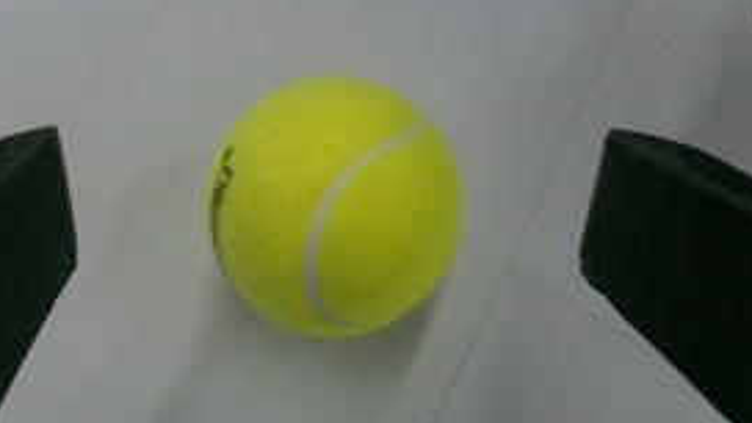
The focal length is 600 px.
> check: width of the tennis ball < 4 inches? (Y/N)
Y
